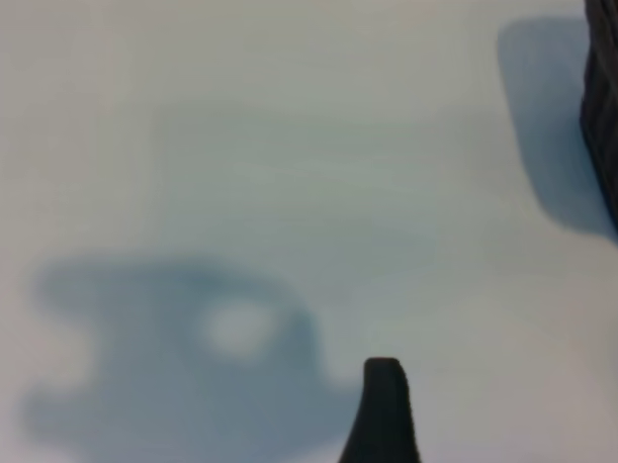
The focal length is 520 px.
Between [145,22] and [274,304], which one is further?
[145,22]

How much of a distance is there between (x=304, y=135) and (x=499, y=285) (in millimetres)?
184

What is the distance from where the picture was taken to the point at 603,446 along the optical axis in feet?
1.06

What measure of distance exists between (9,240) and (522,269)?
1.178ft

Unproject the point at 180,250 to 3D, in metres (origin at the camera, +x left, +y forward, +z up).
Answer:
(0.090, 0.369, -0.013)

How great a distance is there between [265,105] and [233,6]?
0.12m

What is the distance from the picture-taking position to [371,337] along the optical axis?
34.6 cm

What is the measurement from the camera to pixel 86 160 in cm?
39.7

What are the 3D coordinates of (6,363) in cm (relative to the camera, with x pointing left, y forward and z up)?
(18.8, 33.2, -8.2)

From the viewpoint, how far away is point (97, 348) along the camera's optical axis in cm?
33.8

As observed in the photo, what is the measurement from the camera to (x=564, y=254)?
0.38 metres

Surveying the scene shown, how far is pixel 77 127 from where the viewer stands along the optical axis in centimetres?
40.9

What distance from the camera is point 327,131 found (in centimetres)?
41.7

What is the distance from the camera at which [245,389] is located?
12.99 inches

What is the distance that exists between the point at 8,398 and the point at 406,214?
0.28m

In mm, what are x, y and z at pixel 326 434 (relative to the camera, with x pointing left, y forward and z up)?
(-10, 320, -122)

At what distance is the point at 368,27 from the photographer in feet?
1.54

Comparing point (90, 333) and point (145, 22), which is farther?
point (145, 22)

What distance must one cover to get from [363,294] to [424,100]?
18.1 cm

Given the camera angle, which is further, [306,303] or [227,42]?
[227,42]

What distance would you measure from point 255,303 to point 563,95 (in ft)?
1.03
